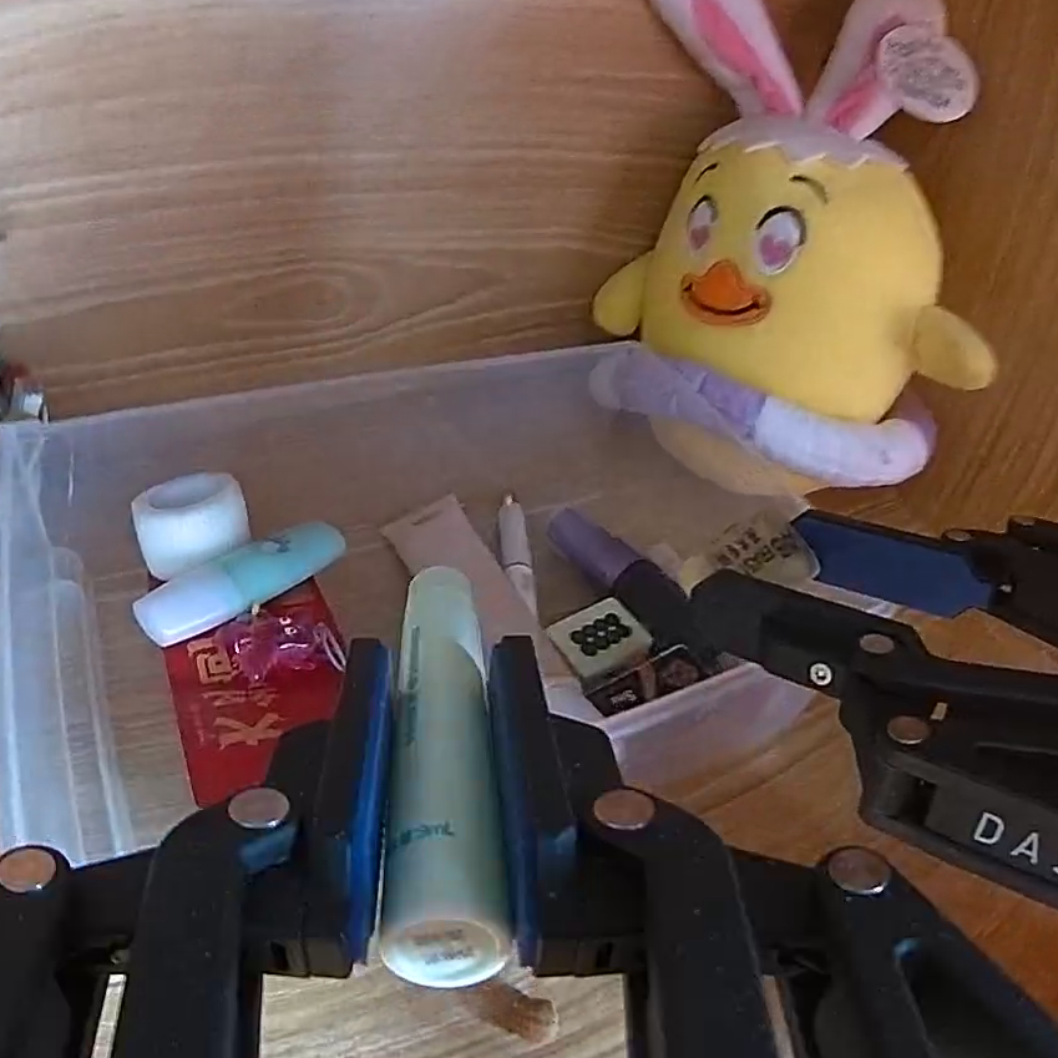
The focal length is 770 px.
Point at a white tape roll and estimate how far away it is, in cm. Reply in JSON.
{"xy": [191, 519], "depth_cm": 23.5}
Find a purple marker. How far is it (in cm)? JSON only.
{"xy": [602, 556], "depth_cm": 29.3}
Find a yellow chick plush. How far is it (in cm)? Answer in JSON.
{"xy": [795, 313], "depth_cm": 28.8}
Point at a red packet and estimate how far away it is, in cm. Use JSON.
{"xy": [247, 724], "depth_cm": 18.5}
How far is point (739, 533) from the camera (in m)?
0.183
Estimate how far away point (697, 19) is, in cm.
30.1
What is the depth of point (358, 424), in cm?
28.5
